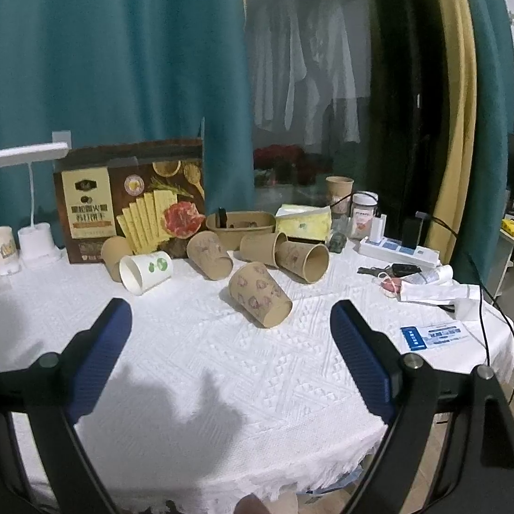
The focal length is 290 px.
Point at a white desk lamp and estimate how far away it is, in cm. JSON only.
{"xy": [37, 245], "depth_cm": 66.4}
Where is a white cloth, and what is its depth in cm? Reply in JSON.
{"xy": [213, 409], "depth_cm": 30.0}
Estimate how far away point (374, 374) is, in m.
0.071
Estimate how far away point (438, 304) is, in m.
0.428
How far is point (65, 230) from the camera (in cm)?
63.5
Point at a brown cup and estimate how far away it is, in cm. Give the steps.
Position in the image: (254, 289)
Edge pixels: (239, 269), (279, 323)
Apparent span = sqrt((279 - 239)**2 + (323 - 269)**2) = 67 px
Actual span ~ 11.4 cm
Distance = focal length * actual span / apparent span = 290 * 11.4 / 67 = 49.3 cm
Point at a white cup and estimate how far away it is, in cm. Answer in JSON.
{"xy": [140, 273], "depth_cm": 53.2}
